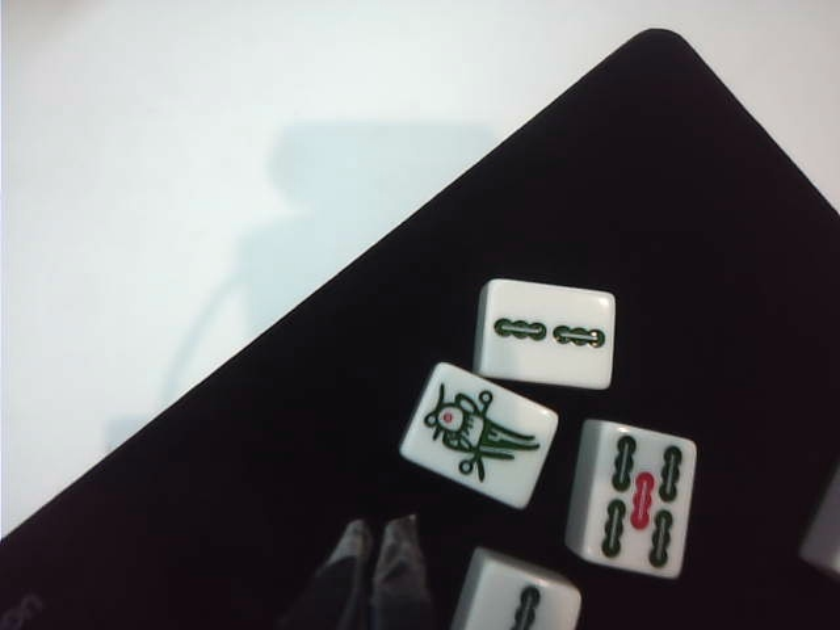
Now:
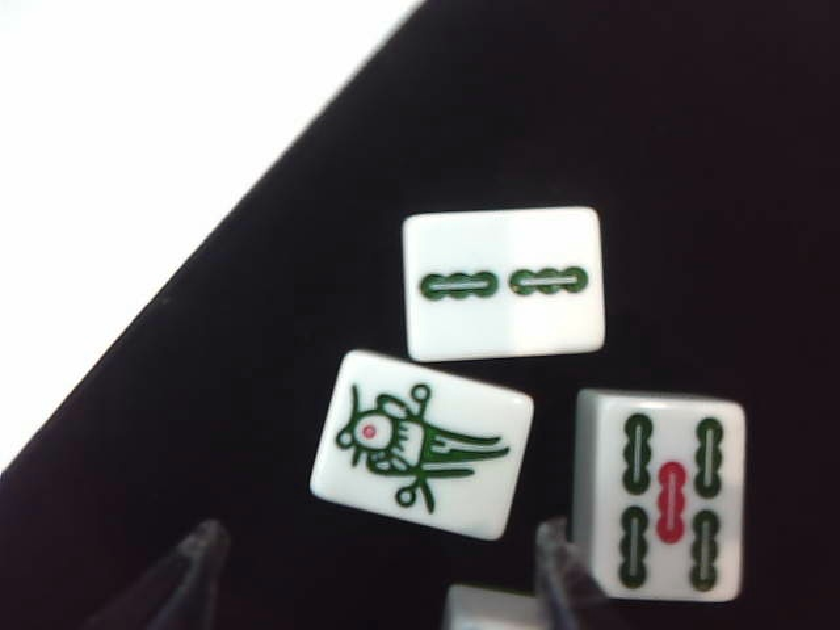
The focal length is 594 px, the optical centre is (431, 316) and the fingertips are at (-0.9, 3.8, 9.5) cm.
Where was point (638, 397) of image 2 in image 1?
[629, 425]
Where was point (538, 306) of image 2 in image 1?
[570, 352]
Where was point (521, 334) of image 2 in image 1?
[557, 369]
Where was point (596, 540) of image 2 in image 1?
[589, 519]
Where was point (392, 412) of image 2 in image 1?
[465, 407]
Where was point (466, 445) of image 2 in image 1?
[510, 438]
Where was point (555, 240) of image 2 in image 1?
[587, 310]
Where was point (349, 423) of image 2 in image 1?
[435, 409]
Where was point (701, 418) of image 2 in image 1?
[668, 445]
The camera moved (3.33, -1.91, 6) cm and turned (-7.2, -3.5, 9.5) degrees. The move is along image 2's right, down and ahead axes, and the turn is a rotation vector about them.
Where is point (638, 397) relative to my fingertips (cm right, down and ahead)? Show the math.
Match in image 1: (629, 425)
Lens distortion: small
With the camera's turn undone = (629, 425) rotated by (7.2, 3.5, -9.5) degrees = (677, 314)
Shift in y = 314 - 397 = -83 px
Pixels from centre = 314 - 316 = -2 px
Depth = (focal length × move down - pixels from centre × move ahead) / shift = (594 × (-1.91) - (-2) × 6) / (-83) = (-1134.54 - (-12)) / (-83) = -1122.54 / (-83) = 13.5 cm
Right of the camera = (x - centre x) × depth / focal length = (638 - 431) × 13.5 / 594 = 4.7 cm
Down from the camera = (y - centre y) × depth / focal length = (397 - 316) × 13.5 / 594 = 1.8 cm
Offset = (right, down, depth) - fingertips = (4.7, 1.8, 13.5) - (-0.9, 3.8, 9.5) = (5.6, -2.0, 4.0) cm
Between the fingers? no
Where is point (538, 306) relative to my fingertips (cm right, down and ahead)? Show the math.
Match in image 1: (570, 352)
Lens distortion: small
With the camera's turn undone = (570, 352) rotated by (7.2, 3.5, -9.5) degrees = (607, 251)
Shift in x = 607 - 538 = 69 px
Pixels from centre = 607 - 431 = 176 px
Depth = (focal length × move right - pixels from centre × move ahead) / shift = (594 × 3.33 - 176 × 6) / 69 = (1978.02 - 1056) / 69 = 922.02 / 69 = 13.4 cm
Right of the camera = (x - centre x) × depth / focal length = (538 - 431) × 13.4 / 594 = 2.4 cm
Down from the camera = (y - centre y) × depth / focal length = (306 - 316) × 13.4 / 594 = -0.2 cm
Offset = (right, down, depth) - fingertips = (2.4, -0.2, 13.4) - (-0.9, 3.8, 9.5) = (3.3, -4.0, 3.9) cm
Between the fingers? no
